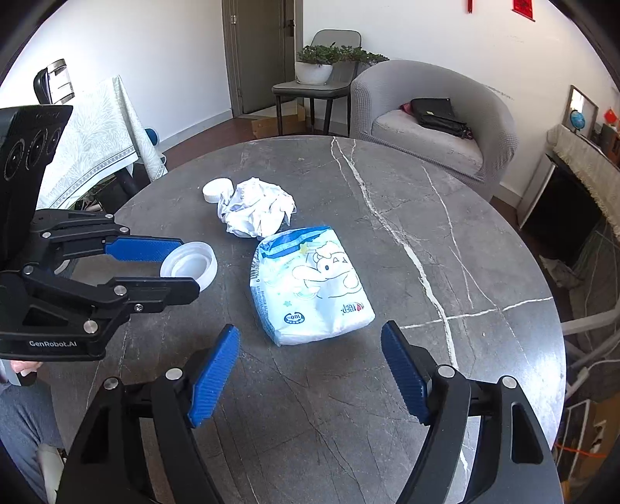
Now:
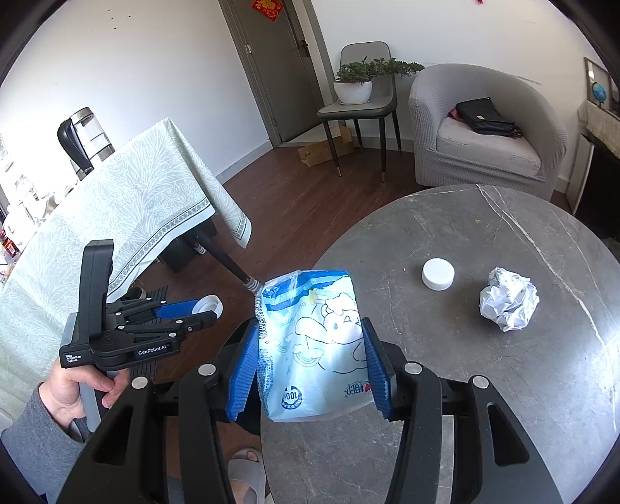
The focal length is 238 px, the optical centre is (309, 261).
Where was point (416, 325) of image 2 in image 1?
[175, 225]
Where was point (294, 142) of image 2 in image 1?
[254, 115]
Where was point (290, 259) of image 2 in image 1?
hidden
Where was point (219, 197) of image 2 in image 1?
[143, 147]
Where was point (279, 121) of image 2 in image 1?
[245, 93]
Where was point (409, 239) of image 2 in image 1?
[220, 168]
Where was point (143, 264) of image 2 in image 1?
[73, 198]
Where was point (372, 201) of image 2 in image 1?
hidden
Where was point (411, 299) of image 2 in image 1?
[186, 207]
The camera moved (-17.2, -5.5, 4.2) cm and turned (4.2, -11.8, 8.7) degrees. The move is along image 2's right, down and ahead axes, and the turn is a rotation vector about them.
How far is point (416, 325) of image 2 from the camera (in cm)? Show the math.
Match in image 1: (175, 225)
Lens distortion: too large to triangulate
Depth ≈ 17.5 cm
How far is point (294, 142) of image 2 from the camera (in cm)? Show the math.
Match in image 1: (254, 115)
Lens distortion: too large to triangulate
Depth ≈ 214.4 cm
